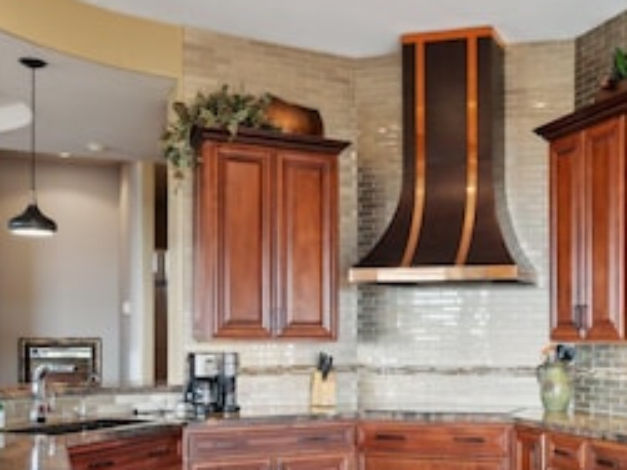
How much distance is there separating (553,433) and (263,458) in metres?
1.68

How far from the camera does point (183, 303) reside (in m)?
5.35

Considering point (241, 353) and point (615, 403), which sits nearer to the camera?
point (615, 403)

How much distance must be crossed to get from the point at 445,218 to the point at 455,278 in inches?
18.6

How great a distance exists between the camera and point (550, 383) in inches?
173

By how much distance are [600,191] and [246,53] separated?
8.52ft

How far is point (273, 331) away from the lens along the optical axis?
514cm

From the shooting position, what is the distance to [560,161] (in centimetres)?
450

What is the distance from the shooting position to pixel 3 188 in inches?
393

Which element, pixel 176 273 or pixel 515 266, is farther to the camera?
pixel 176 273

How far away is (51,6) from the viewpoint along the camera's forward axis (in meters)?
5.22

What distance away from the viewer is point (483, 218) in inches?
195

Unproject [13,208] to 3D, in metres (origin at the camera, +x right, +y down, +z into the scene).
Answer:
(-3.17, -0.22, 10.02)

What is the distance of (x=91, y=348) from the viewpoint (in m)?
10.0

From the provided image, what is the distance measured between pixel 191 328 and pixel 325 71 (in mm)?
1958

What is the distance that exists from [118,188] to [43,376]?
19.4 feet

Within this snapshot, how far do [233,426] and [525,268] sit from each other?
6.33ft

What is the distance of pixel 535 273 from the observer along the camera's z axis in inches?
194

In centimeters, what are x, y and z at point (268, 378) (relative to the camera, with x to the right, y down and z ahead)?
(-28, 94, 541)

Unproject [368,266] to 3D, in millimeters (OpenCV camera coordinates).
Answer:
(348, 196, 5082)

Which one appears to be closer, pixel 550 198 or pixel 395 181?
pixel 550 198
